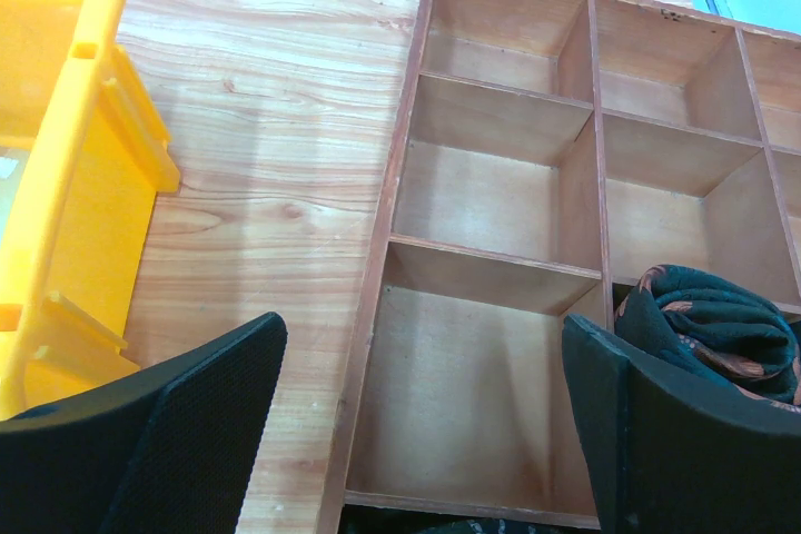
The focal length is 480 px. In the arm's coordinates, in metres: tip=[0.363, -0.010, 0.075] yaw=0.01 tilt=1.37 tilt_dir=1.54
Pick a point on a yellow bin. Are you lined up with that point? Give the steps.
Yellow bin: at (70, 134)
Spot straight below the gripper: (406, 373)
Offset right in the picture: about -0.107 m
Offset up in the picture: about 0.045 m
Picture right, in the arm's axes = (cos(yaw), sin(yaw)) = (cos(0.01), sin(0.01)) = (1.000, 0.010)
Picture up, in the arm's axes = (-sin(yaw), cos(yaw)) = (-0.010, 1.000)
Move = offset right * picture right + offset up * picture up = -0.107 * (1.000, 0.010) + 0.045 * (-0.010, 1.000) = (-0.107, 0.044) m
Goal = tip + move = (0.363, -0.010) + (-0.107, 0.044) = (0.256, 0.034) m
Distance to move = sqrt((-0.107)^2 + 0.044^2) = 0.116 m
Lined up (within 0.02 m)? 0.116 >= 0.02, so no
